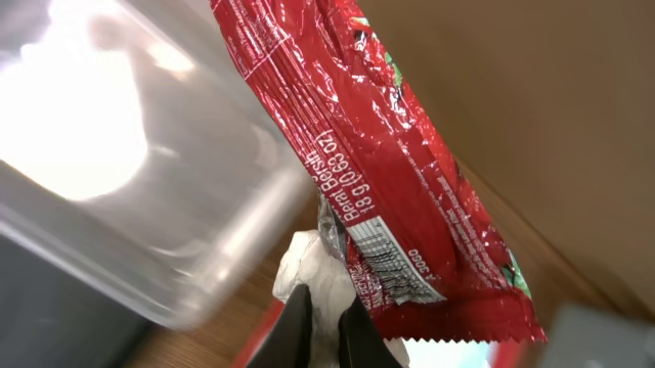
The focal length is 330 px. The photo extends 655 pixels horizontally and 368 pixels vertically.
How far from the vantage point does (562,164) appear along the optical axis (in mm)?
322

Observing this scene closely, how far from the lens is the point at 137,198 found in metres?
0.29

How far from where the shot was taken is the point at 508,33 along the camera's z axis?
24.5 cm

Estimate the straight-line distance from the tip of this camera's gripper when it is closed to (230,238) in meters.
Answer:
0.23

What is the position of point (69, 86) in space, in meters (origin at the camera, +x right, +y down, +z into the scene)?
(-0.214, -0.082, 0.271)

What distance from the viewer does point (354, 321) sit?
2.75 inches

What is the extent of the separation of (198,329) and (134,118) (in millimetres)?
197

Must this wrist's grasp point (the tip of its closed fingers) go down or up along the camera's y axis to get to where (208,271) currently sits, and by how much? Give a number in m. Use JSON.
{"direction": "down", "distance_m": 0.045}

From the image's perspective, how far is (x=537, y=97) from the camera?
0.907ft

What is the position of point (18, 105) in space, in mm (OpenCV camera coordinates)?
(-245, -63, 260)

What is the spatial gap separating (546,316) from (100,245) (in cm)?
53.6

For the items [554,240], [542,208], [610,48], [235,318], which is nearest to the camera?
[610,48]

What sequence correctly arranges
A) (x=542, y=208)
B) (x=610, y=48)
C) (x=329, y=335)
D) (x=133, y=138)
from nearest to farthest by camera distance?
(x=329, y=335)
(x=610, y=48)
(x=133, y=138)
(x=542, y=208)

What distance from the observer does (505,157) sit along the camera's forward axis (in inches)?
14.42

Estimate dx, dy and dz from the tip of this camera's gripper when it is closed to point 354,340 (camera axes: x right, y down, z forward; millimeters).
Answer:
(6, -4, -33)

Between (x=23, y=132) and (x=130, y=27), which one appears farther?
(x=130, y=27)

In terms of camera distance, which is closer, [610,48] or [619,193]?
[610,48]

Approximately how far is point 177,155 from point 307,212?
13.5 centimetres

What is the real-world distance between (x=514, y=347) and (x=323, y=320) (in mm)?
442

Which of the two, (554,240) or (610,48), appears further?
(554,240)

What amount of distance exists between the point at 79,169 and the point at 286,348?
11.55 inches

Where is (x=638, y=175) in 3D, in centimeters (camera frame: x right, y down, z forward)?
(26.6, -0.9, 28.2)

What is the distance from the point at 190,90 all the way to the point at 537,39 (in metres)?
0.29

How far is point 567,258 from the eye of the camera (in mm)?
467

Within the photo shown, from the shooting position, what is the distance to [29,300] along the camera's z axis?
25.6 centimetres

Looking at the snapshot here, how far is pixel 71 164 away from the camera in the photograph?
27.0 cm

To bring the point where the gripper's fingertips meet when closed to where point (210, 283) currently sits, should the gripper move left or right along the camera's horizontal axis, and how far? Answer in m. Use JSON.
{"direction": "left", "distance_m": 0.108}
